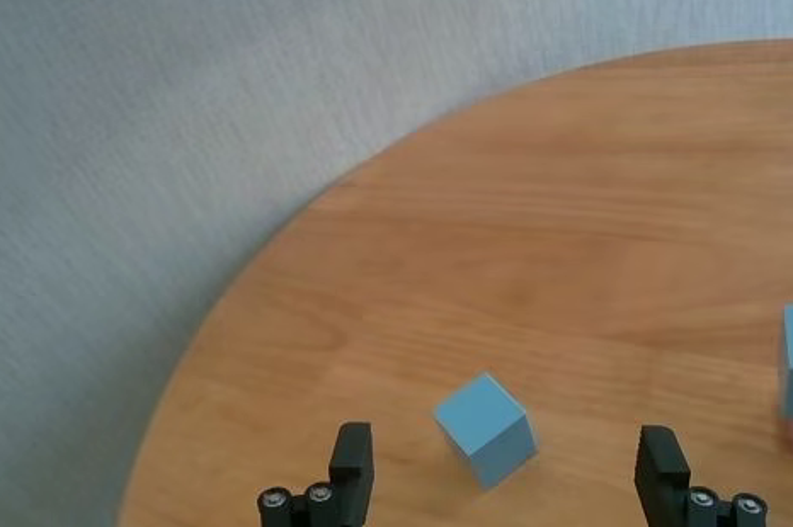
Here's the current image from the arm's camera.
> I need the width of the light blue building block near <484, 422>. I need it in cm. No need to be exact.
3 cm
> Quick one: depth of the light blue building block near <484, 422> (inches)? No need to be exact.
11 in
